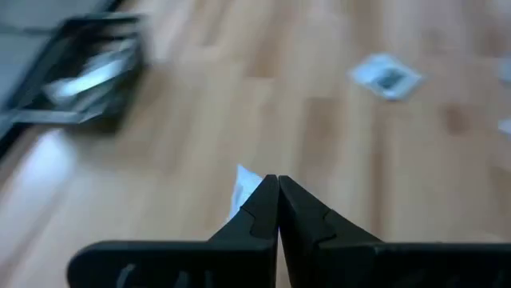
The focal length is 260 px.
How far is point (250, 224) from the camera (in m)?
0.066
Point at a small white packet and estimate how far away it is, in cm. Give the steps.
Pixel: (382, 74)
Edge pixels: (363, 62), (410, 91)
Size in the image = √((410 - 363)² + (91 - 62)²) = 55 px
Physical size ≈ 6.3 cm
Distance from the camera = focal length · physical size / size in the image = 260 · 6.3 / 55 = 29.8 cm
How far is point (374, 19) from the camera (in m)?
0.347
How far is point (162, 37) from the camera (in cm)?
37.1
